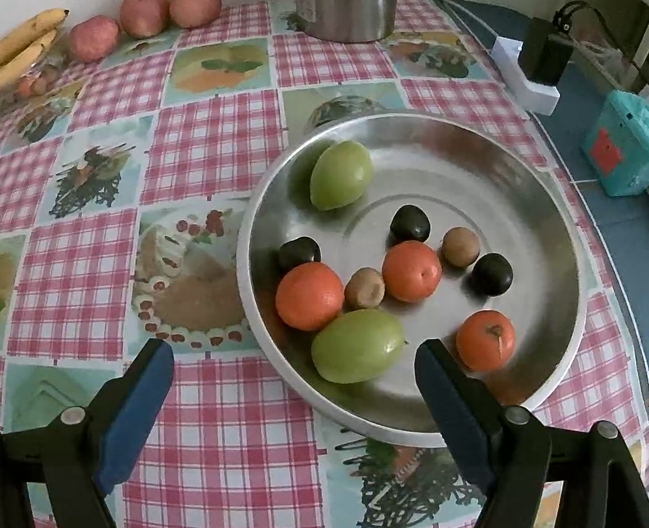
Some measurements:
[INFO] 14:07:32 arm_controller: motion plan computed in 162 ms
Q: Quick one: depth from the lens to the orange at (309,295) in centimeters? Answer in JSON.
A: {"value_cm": 19.0}
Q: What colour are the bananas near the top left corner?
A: Yellow
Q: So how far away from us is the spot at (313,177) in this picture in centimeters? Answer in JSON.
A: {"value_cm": 23.7}
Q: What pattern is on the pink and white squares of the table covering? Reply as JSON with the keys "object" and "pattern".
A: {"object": "table covering", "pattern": "checked"}
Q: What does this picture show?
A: A robot gripper reaches toward a round metal dish holding green, orange, black and brown fruit-like items on a patterned tablecloth.
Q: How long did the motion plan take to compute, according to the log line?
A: The motion plan took 162 ms to compute.
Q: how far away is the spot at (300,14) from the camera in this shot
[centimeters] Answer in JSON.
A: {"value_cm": 35.5}
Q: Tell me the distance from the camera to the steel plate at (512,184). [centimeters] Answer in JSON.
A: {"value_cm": 24.6}
